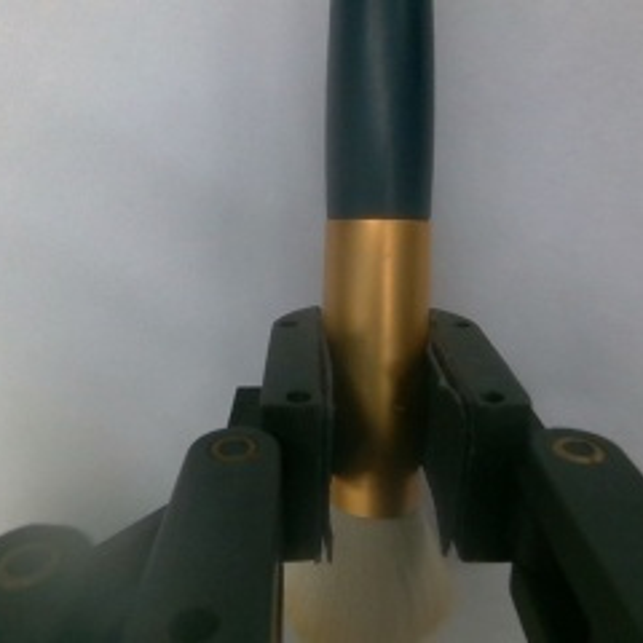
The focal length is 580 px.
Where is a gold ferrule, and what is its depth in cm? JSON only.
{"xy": [376, 279], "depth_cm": 7.7}
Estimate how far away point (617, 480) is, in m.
0.061
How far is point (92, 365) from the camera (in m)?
0.122
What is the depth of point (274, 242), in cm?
11.5
